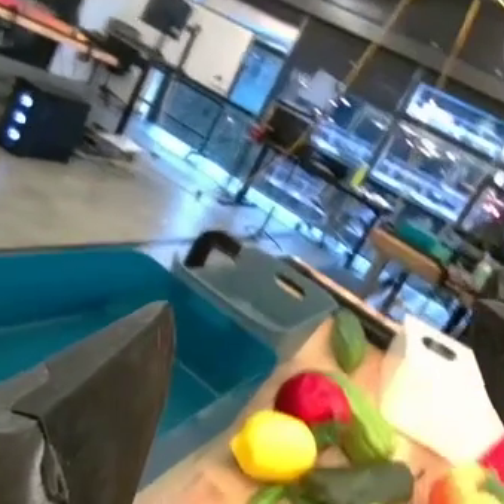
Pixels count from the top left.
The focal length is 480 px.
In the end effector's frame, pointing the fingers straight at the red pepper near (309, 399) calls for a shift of 0.014m right and 0.205m down.
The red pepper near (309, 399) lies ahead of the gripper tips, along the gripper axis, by 0.236m.
